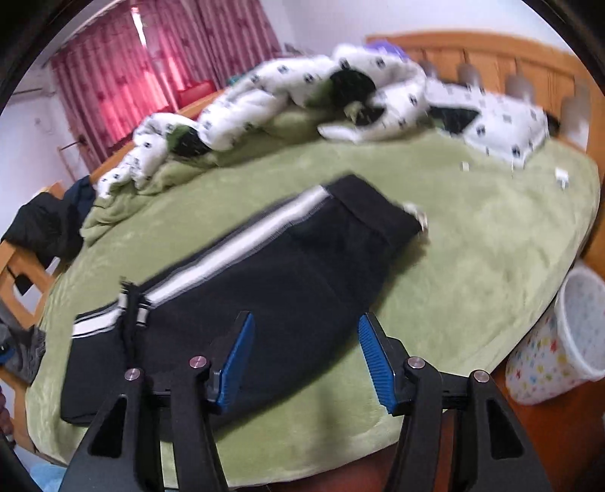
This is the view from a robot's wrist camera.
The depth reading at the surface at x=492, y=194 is 29.3 centimetres.
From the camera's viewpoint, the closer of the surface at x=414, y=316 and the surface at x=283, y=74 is the surface at x=414, y=316.
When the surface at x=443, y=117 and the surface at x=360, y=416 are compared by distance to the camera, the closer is the surface at x=360, y=416.
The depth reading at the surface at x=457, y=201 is 30.4 centimetres.
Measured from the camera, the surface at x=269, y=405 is 18.7 centimetres away.
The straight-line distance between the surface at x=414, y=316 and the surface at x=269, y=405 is 16.5 centimetres.
